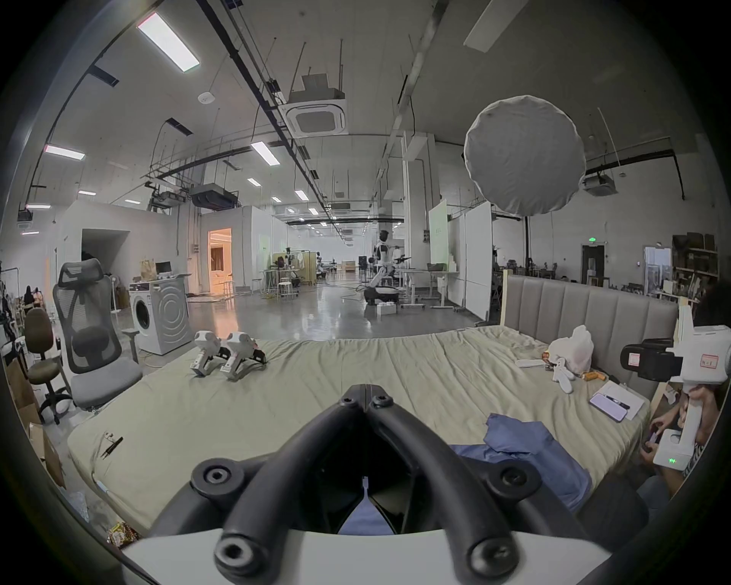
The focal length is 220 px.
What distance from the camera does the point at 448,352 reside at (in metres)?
0.982

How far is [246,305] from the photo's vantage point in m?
4.689

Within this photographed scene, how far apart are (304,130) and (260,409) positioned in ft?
13.141

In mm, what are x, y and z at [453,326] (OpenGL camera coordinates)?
(1257, -479, -2934)

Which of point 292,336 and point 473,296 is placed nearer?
point 292,336

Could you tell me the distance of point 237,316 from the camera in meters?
3.794

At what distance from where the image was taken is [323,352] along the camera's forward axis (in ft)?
3.392

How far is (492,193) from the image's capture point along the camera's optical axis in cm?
120.5

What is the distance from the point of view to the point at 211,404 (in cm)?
54.7

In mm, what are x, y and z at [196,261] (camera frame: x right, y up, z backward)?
(-5834, 1100, -5903)

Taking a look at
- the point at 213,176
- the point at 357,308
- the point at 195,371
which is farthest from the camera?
the point at 213,176

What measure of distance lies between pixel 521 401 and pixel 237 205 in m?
8.391

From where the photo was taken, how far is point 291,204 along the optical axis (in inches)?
288.90

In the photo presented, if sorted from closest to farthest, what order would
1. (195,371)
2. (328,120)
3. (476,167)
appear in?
(195,371) < (476,167) < (328,120)

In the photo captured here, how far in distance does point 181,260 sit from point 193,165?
3.262 m

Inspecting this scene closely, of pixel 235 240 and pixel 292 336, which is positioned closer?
pixel 292 336

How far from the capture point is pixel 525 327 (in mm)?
1065

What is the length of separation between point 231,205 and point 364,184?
4906 millimetres

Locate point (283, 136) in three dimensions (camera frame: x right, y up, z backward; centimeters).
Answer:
(-170.5, 323.7, -347.9)

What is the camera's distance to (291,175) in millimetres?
6481

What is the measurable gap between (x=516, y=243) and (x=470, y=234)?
636.9 cm

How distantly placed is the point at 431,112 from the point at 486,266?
4.668m
